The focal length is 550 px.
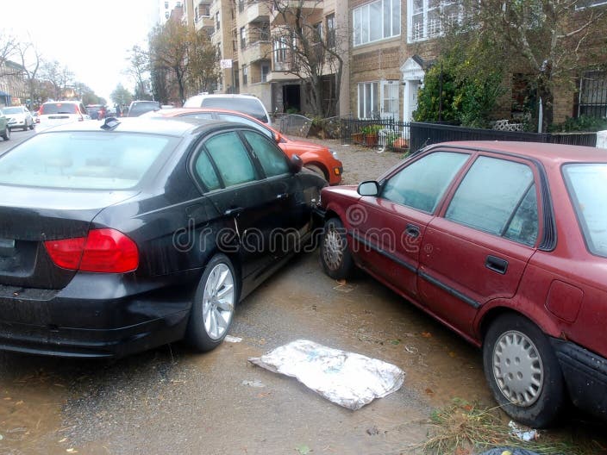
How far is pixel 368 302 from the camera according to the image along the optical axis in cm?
501

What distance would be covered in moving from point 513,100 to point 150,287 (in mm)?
16237

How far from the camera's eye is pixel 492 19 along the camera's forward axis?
10146mm

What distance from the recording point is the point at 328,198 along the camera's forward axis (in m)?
5.63

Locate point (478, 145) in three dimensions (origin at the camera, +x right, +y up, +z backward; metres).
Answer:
(1.27, 0.60, -4.00)

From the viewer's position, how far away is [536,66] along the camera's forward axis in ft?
34.2

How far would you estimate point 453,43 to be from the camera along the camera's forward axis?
1137cm

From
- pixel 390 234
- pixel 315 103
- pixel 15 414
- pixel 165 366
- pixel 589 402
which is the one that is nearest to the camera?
pixel 589 402

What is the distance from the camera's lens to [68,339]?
3137 mm

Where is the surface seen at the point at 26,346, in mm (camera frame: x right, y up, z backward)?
(-1609, -693, -3195)

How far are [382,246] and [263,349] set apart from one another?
4.32 ft

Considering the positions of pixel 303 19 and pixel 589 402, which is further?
pixel 303 19

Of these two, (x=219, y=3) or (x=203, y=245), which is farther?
(x=219, y=3)

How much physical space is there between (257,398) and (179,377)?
0.59m

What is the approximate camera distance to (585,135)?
997cm

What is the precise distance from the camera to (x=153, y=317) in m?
3.33

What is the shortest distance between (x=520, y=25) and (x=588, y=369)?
353 inches

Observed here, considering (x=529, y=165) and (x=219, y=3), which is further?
(x=219, y=3)

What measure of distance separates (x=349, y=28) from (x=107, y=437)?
83.1ft

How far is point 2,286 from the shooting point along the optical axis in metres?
3.22

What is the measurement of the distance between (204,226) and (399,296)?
77.2 inches

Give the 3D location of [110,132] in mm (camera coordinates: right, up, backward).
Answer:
(-1494, 738, -4267)

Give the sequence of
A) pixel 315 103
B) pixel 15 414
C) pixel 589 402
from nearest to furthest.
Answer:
pixel 589 402, pixel 15 414, pixel 315 103
